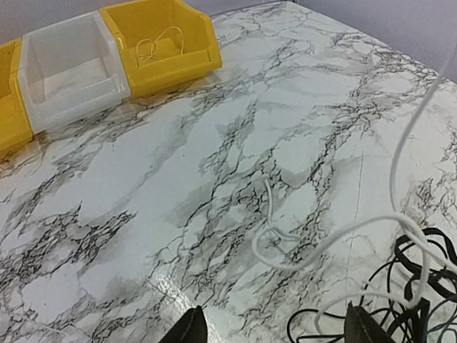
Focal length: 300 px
(1) Is the end yellow bin @ column 12, row 128 closer to the right or left edge of the photo?
Solution: left
(2) If I pad the canvas so the end yellow bin @ column 12, row 128 ends up centred, which side needs no padding, left or right?
Solution: right
